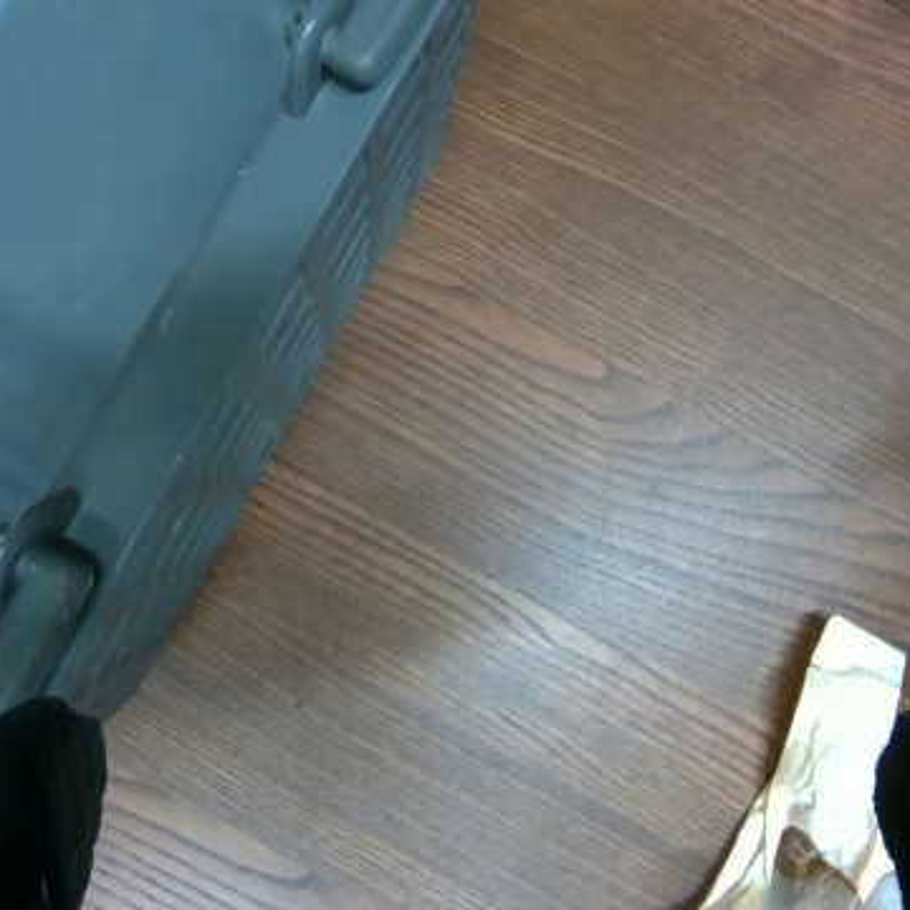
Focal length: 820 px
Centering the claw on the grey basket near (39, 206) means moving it 21.9 cm to the left and 0.7 cm up.
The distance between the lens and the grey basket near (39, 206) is 40.0 cm.
